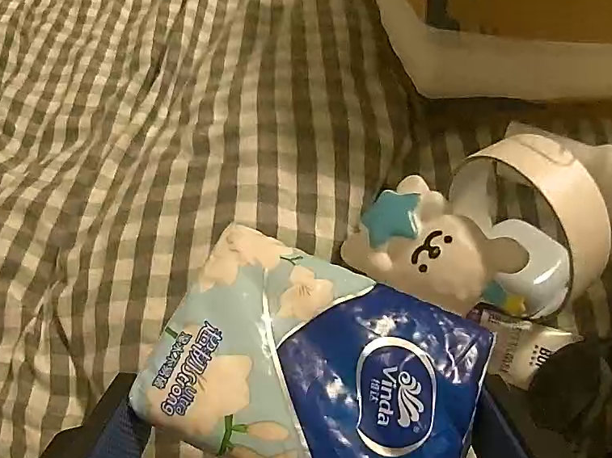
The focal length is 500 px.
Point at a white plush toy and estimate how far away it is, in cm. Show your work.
Location: (414, 246)
Edge pixels: (367, 210), (502, 300)
Span in the image = √((502 - 367)² + (300 - 210)²) = 162 px
Real span ≈ 6.9 cm
Distance from the camera = focal length · real span / span in the image = 500 · 6.9 / 162 = 21.3 cm
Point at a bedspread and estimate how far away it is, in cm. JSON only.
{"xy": [14, 181], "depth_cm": 26.1}
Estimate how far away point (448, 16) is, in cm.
19.7
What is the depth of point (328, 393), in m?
0.091
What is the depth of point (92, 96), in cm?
31.2
